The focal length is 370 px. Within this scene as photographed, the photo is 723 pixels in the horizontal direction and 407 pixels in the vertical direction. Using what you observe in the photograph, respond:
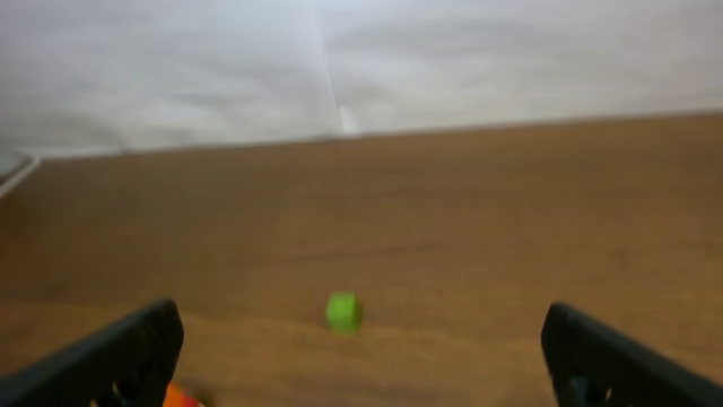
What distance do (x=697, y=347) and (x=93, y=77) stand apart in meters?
0.97

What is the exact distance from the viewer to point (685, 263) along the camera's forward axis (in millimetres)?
357

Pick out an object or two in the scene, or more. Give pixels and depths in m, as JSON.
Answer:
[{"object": "green cube", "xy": [341, 311], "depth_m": 0.364}]

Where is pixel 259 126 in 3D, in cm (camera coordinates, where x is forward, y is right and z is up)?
(71.7, -19.5, 15.8)

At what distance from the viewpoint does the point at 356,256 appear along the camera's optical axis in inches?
17.78

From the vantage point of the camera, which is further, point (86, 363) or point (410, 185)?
point (410, 185)

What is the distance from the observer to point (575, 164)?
0.50 metres

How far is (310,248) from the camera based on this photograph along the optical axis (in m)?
0.48

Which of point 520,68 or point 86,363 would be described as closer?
point 86,363

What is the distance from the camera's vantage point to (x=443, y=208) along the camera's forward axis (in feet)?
1.60

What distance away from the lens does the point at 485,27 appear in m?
0.52

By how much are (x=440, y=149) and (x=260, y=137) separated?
0.36 meters

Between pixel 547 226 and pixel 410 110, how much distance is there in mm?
304

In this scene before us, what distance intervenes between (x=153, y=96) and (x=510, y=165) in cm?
66.8

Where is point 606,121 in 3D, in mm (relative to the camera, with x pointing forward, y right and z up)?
(566, 380, 132)

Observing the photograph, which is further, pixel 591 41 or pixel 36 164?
pixel 36 164

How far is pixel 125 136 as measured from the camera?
2.644ft

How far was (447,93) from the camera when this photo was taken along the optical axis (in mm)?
596
